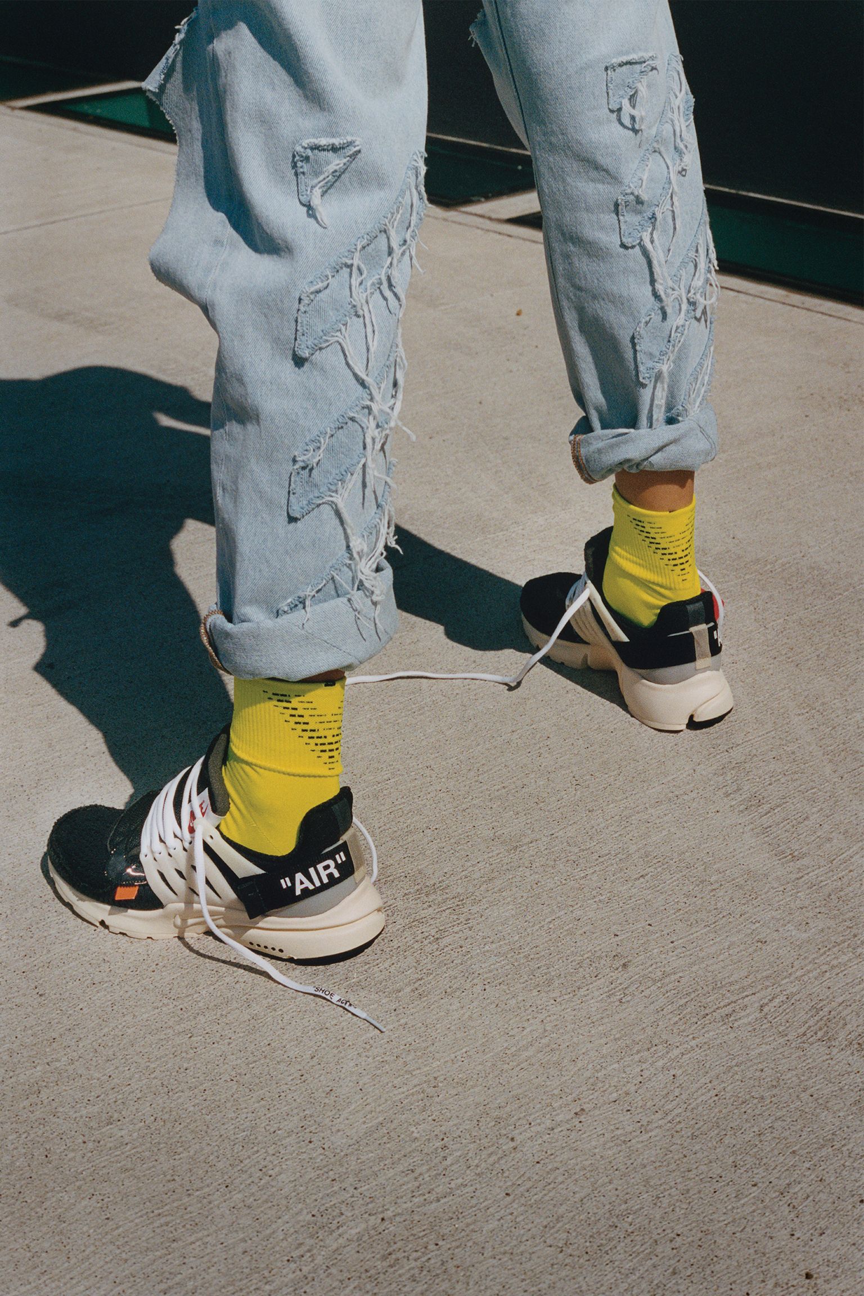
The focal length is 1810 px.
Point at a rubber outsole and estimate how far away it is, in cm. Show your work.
Location: (232, 922)
Edges: (61, 898), (382, 930)
Span in pixels = sqrt((382 - 61)**2 + (930 - 898)**2) = 323 px
Actual span ~ 26.0 cm
Distance from the camera = focal length * actual span / span in pixels = 1810 * 26.0 / 323 = 145.7 cm
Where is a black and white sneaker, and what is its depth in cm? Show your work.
Location: (219, 874)
Edges: (48, 842), (379, 902)
Span in pixels = sqrt((379 - 48)**2 + (902 - 842)**2) = 336 px
Actual span ~ 27.1 cm
Distance from the camera = focal length * actual span / span in pixels = 1810 * 27.1 / 336 = 146.0 cm
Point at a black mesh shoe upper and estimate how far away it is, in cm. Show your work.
Location: (644, 642)
Edges: (525, 587), (719, 647)
Span in pixels = sqrt((719 - 525)**2 + (647 - 587)**2) = 203 px
Actual span ~ 19.0 cm
Distance from the camera = focal length * actual span / span in pixels = 1810 * 19.0 / 203 = 169.4 cm
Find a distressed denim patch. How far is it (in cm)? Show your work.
Location: (364, 274)
Edges: (302, 356), (421, 160)
Span in pixels = sqrt((421 - 302)**2 + (356 - 160)**2) = 229 px
Actual span ~ 16.3 cm
Distance from the camera = focal length * actual span / span in pixels = 1810 * 16.3 / 229 = 128.8 cm
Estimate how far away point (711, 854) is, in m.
1.55
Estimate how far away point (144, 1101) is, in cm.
134.3
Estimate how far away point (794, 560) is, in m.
1.99
